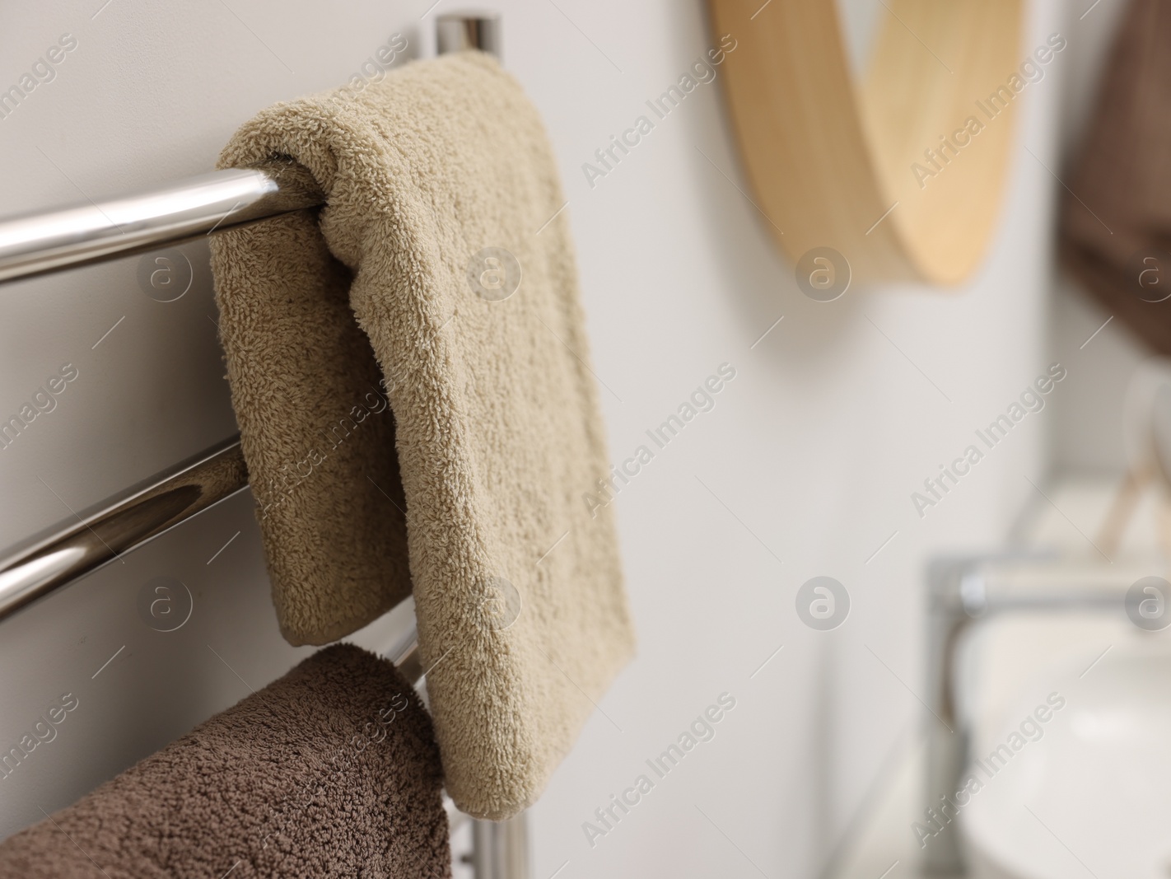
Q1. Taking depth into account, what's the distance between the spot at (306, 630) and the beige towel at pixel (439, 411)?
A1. about 0.09 metres

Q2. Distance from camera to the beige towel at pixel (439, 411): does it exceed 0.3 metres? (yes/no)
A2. yes

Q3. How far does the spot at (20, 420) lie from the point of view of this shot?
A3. about 0.53 metres

